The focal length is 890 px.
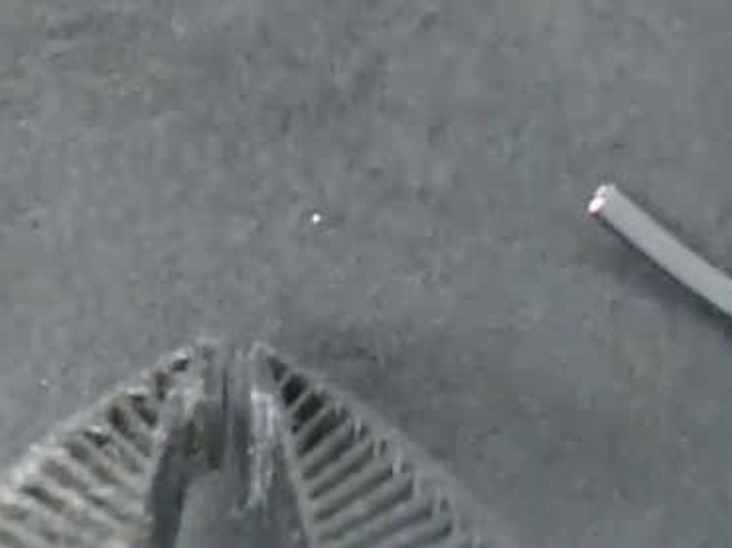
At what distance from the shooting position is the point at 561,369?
0.146m

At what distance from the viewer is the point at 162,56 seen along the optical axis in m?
0.142

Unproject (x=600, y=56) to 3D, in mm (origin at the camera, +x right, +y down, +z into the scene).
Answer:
(38, -36, 150)

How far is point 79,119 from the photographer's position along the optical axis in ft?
0.457

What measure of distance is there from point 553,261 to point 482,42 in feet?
0.123

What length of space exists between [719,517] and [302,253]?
77 mm

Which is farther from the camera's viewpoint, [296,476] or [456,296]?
[456,296]

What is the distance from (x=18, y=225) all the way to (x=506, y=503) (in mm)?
86

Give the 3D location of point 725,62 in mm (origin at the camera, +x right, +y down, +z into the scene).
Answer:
(59, -35, 152)

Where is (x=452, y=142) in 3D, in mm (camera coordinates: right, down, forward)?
(14, -21, 146)

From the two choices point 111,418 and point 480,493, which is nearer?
point 111,418

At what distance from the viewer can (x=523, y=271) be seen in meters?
0.146

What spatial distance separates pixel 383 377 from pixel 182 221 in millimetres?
40

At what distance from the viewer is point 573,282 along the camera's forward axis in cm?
14.7

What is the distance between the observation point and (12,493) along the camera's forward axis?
3.60 inches

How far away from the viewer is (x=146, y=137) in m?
0.141

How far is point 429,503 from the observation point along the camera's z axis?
0.097 meters

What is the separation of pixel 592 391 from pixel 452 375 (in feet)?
0.074

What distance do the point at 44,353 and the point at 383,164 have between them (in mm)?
61

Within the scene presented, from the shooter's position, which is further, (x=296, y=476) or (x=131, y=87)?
(x=131, y=87)

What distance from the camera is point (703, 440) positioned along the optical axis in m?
0.147
